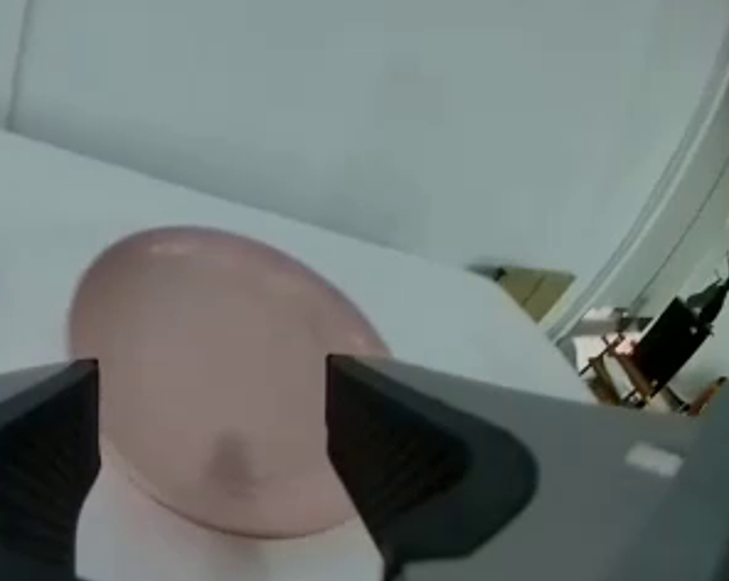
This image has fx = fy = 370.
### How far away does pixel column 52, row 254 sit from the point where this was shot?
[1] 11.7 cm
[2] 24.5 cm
2

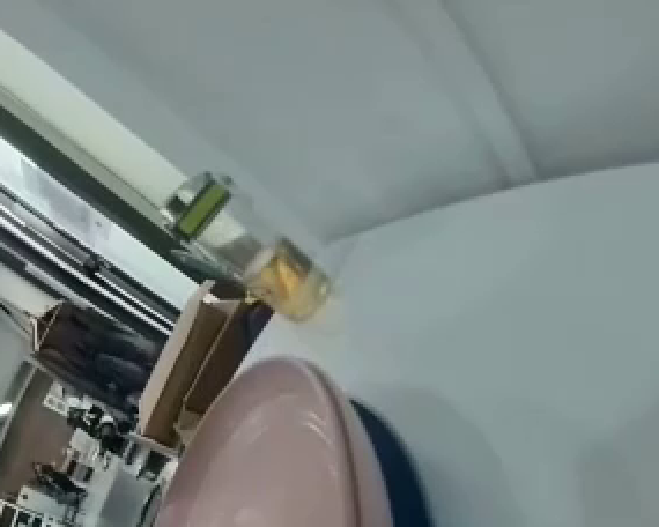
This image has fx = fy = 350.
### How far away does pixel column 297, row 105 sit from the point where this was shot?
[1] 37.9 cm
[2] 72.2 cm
1

